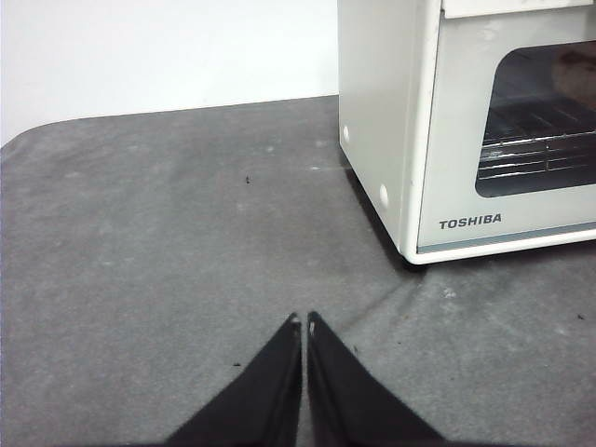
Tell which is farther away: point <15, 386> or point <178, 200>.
Point <178, 200>
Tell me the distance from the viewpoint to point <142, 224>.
Approx. 39.4 cm
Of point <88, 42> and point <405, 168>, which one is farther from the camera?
Point <88, 42>
